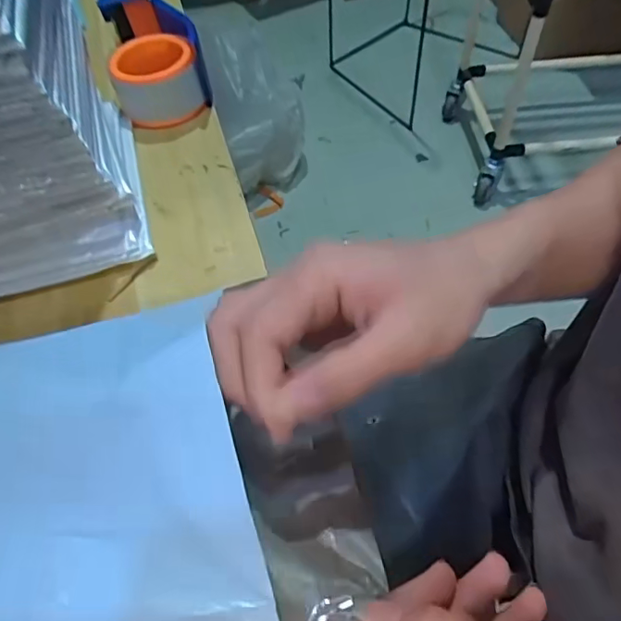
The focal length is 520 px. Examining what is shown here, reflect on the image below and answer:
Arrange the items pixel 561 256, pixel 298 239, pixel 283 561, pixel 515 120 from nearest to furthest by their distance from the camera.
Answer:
pixel 283 561, pixel 561 256, pixel 298 239, pixel 515 120

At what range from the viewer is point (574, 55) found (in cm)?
164.1

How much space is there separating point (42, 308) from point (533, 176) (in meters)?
1.455

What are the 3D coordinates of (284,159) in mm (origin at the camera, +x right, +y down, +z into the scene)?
(-73, -429, 1477)

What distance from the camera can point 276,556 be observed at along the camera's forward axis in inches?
8.74

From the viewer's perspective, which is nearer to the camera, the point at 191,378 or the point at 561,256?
the point at 191,378

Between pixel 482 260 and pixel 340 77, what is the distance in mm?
1862

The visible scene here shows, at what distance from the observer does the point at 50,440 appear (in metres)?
0.218

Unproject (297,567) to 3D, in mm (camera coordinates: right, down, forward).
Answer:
(-5, 109, 218)

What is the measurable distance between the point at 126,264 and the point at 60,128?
0.308 ft

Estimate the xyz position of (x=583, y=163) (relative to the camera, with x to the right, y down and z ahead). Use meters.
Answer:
(0.777, -0.419, 1.467)

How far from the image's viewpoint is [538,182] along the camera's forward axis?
1476 millimetres

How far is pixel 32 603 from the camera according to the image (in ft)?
0.654

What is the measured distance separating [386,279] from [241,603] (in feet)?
0.458

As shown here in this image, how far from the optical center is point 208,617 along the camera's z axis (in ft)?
0.639

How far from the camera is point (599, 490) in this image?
1.007ft

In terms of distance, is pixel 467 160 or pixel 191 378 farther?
pixel 467 160

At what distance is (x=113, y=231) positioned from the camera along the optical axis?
1.194 feet

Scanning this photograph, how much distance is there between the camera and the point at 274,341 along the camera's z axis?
210 millimetres

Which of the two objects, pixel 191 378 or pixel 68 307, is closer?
pixel 191 378

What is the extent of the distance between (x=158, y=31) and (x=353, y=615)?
1.591 feet

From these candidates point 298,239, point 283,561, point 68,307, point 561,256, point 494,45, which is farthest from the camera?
point 494,45

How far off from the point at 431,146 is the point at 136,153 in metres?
1.344
